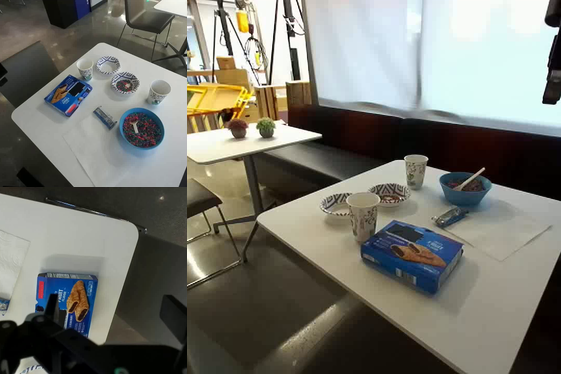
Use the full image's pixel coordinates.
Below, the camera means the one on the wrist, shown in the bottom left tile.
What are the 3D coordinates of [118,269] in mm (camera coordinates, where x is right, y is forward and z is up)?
(76, 591, 33)

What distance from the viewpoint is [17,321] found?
561mm

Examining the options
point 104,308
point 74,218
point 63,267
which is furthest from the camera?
point 104,308

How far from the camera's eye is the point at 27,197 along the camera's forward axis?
109.8 cm

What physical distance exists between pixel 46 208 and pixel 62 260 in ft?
0.466

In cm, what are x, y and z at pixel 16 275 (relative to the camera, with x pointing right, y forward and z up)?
(-21.2, 50.6, 1.5)

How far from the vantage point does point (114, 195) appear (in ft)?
4.078

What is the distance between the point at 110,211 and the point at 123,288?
1.940 feet

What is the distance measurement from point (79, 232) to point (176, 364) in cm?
47.2

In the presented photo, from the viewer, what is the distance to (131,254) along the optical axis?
0.586m

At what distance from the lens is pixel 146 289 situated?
33.28 inches

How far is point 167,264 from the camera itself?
773 millimetres

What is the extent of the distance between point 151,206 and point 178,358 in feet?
4.663

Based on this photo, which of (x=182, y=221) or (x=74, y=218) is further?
(x=182, y=221)

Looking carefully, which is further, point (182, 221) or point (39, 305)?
point (182, 221)

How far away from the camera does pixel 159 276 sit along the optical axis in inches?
31.43

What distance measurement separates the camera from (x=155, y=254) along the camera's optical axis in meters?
0.823
